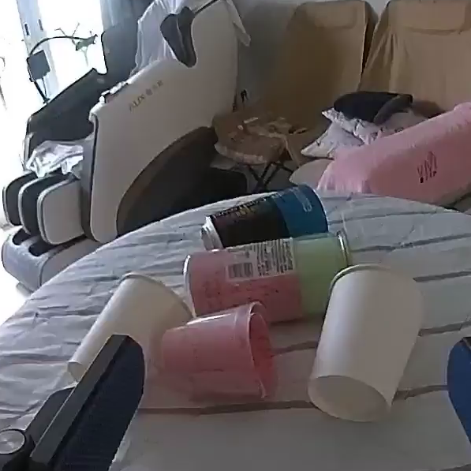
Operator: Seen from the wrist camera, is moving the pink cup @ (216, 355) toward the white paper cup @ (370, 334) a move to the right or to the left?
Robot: right
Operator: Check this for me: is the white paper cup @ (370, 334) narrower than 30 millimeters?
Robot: No.
